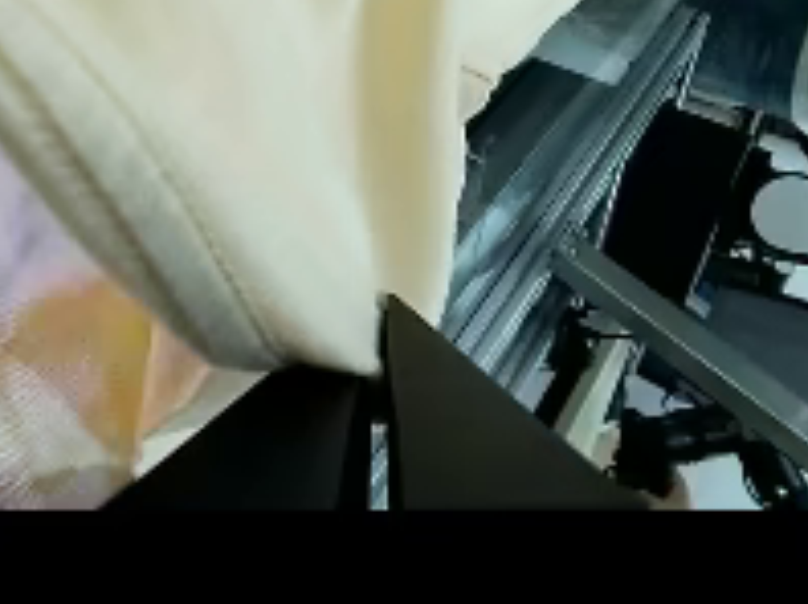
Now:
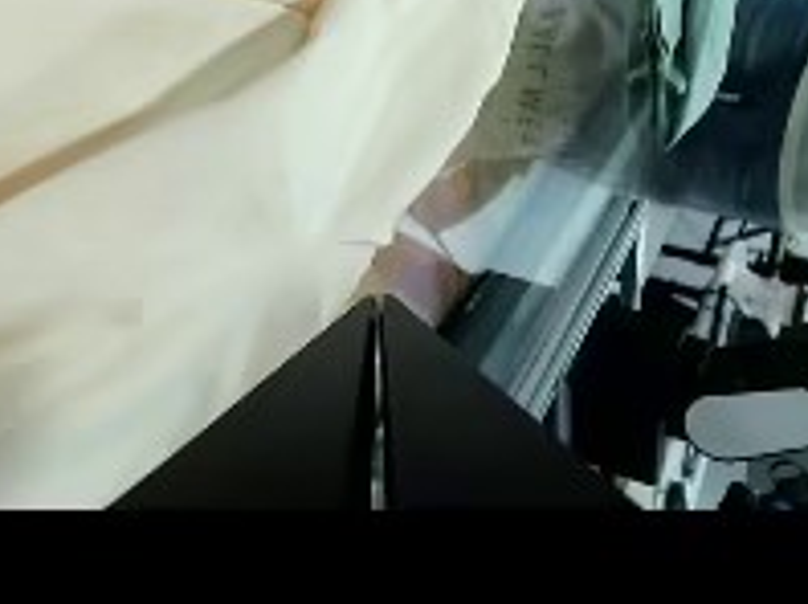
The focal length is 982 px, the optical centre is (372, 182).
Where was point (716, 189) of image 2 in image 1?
[732, 63]
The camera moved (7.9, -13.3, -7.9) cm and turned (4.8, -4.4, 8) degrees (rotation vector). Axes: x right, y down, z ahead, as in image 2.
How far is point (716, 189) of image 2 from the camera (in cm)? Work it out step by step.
Same point in image 1: (732, 63)
Lens distortion: small
Corrected for the turn = (732, 63) rotated by (-4.8, 4.4, -8) degrees = (801, 88)
Disparity in y = 88 - 189 = -101 px
Pixels from centre = 88 - 182 = -94 px
Depth = (focal length × move down - pixels from centre × move ahead) / disparity = (982 × (-13.3) - (-94) × (-7.9)) / (-101) = (-13060.6 - 742.6) / (-101) = -13803.2 / (-101) = 136.7 cm
